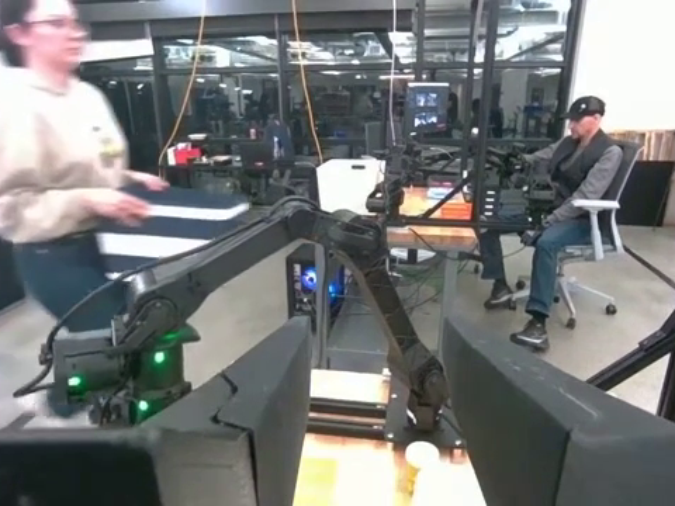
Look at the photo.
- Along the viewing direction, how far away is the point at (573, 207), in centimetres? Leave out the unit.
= 240
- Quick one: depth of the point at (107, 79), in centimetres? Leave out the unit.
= 507
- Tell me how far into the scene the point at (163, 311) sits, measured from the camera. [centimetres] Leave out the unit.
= 50
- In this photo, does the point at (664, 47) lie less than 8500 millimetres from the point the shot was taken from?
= Yes.
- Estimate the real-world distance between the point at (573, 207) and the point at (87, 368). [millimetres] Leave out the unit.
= 2476
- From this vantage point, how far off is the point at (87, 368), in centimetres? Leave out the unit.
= 48
